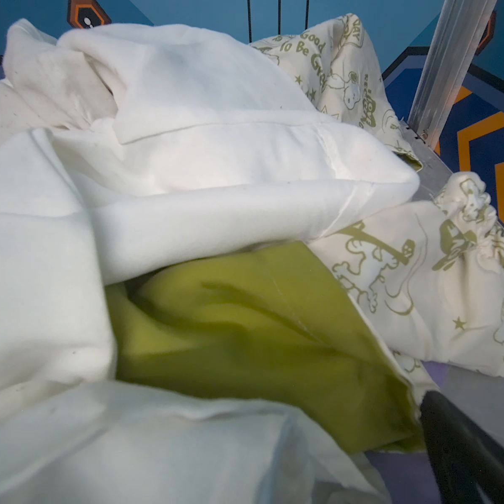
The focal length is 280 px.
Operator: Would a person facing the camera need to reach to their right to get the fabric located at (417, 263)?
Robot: No.
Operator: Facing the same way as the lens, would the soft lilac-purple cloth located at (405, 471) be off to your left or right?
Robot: Right.
